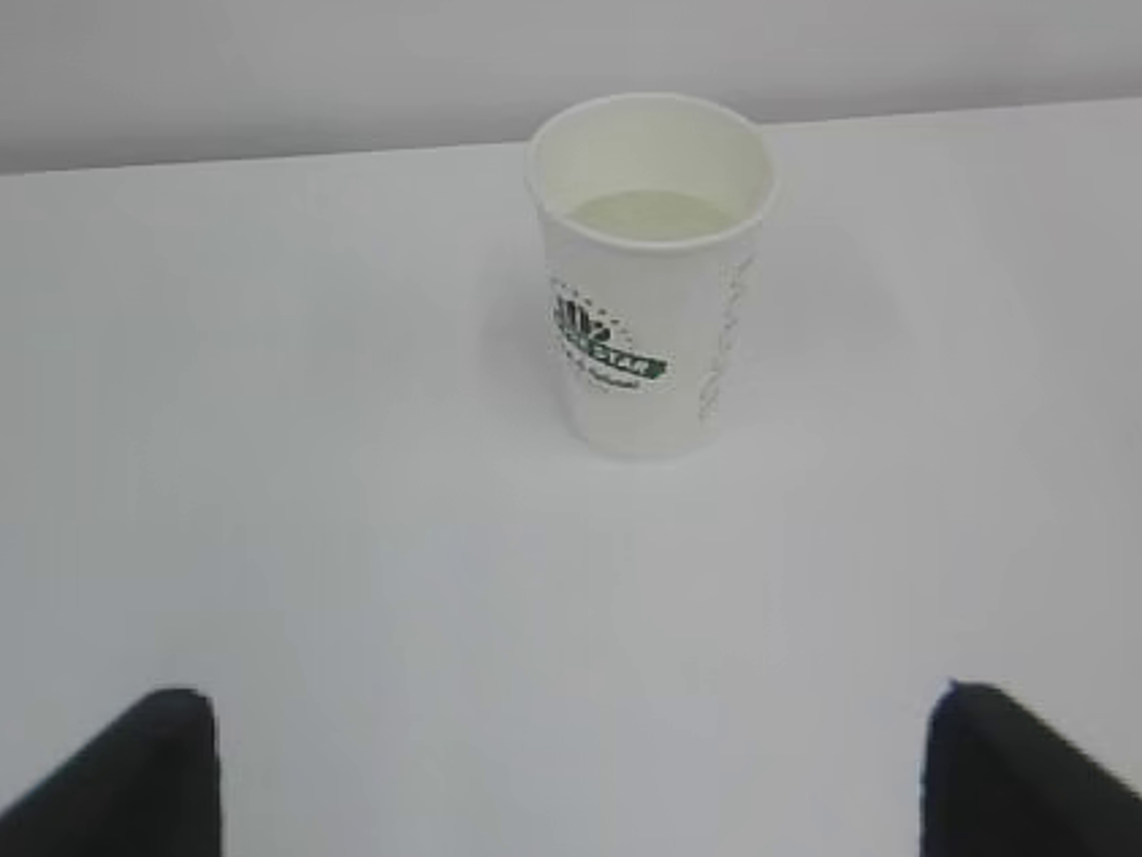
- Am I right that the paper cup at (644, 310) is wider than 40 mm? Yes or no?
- yes
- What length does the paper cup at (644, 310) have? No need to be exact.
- ~130 mm
